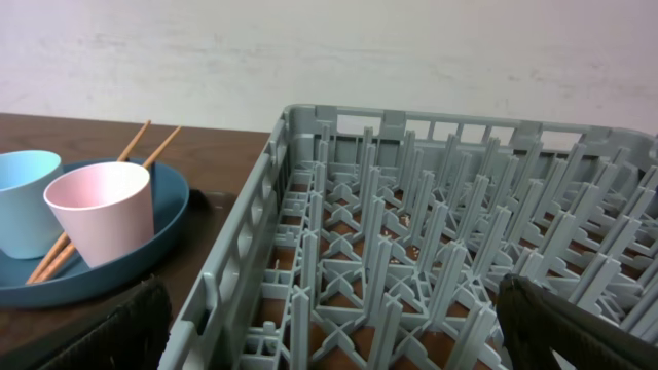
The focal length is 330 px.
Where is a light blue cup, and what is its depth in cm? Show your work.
Position in the image: (31, 168)
Edges: (31, 150), (31, 257)
Apparent span = 257 - 150 = 107 px
Actual span ~ 10.1 cm
Distance from the camera = focal length * actual span / apparent span = 330 * 10.1 / 107 = 31.1 cm
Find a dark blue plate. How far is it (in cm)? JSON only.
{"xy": [78, 283], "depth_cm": 24.9}
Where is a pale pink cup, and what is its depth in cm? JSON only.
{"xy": [97, 196], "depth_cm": 30.2}
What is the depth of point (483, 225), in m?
0.373
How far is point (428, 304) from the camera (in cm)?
28.3
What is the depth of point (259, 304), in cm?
28.7
